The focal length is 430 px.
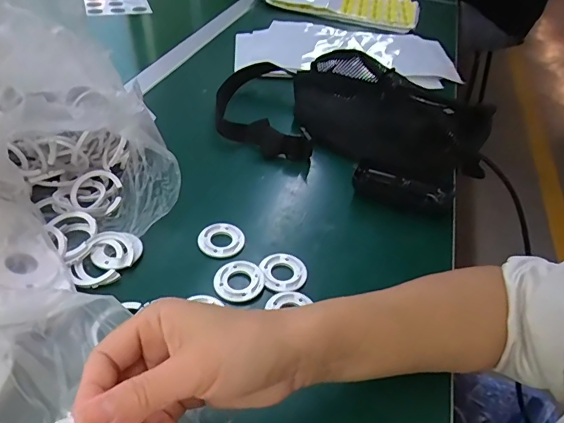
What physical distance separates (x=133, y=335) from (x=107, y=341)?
1.3 cm

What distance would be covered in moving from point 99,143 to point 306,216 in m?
0.241

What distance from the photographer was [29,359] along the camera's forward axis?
0.288 metres

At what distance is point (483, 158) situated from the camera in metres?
0.576

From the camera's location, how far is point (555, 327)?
11.43 inches

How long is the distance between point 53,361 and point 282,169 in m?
0.337

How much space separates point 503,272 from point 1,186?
429 millimetres

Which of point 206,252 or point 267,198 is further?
point 267,198

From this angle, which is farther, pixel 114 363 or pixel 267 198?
pixel 267 198

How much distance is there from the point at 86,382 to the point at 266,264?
0.694 ft

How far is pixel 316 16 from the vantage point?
112.4 centimetres

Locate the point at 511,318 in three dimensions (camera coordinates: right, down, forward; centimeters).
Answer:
(16.6, 7.8, 31.4)

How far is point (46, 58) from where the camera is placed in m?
0.389

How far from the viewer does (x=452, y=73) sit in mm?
988

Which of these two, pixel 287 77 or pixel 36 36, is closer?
pixel 36 36

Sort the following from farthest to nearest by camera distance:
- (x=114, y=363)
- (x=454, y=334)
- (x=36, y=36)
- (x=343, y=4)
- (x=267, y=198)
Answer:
(x=343, y=4), (x=267, y=198), (x=36, y=36), (x=454, y=334), (x=114, y=363)

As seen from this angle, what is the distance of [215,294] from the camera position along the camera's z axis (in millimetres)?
381

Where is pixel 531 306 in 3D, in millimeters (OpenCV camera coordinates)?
(177, 68, 308)

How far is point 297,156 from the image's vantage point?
554mm

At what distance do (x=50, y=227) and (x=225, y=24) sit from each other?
649 mm

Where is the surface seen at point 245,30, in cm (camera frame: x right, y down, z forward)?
(-7.7, -37.9, 90.6)

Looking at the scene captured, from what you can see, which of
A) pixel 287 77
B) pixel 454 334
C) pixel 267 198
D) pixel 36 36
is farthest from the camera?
pixel 287 77

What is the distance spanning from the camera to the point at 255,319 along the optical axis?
0.244m
